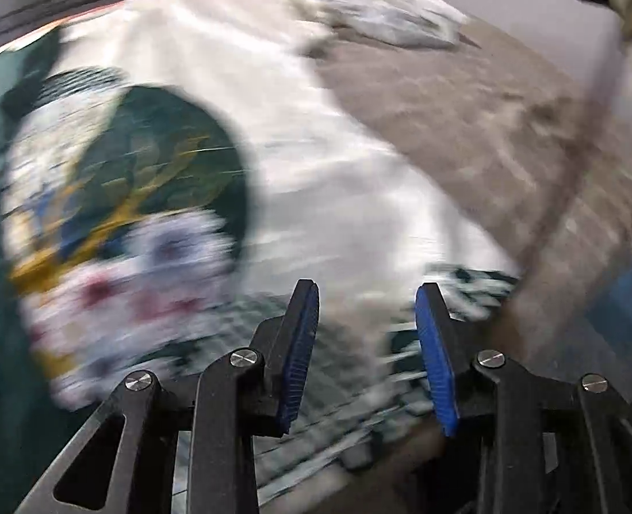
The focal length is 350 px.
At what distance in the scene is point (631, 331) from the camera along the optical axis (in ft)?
1.863

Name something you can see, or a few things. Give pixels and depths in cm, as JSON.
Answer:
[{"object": "white sheet", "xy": [306, 161], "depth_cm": 21.9}]

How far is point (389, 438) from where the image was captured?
132mm

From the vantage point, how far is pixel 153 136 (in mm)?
221

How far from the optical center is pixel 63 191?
0.188 m

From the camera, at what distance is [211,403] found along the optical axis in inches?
2.75

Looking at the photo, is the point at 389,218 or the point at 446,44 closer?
the point at 389,218

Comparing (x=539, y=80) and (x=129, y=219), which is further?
(x=539, y=80)

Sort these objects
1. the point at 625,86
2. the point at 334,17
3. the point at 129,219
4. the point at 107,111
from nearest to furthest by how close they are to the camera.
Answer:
the point at 129,219, the point at 107,111, the point at 334,17, the point at 625,86

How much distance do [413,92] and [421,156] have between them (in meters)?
0.099

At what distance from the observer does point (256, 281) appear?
0.561 feet

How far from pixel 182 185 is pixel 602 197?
1.138ft

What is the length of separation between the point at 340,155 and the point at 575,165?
0.240 meters

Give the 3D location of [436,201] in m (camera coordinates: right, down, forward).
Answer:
(0.070, -0.031, 0.196)

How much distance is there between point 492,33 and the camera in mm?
493

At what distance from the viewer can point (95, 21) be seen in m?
0.356

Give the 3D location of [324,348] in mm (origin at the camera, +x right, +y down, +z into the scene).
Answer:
(3, 41, 155)

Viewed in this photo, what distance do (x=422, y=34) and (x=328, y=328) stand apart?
40.4 cm
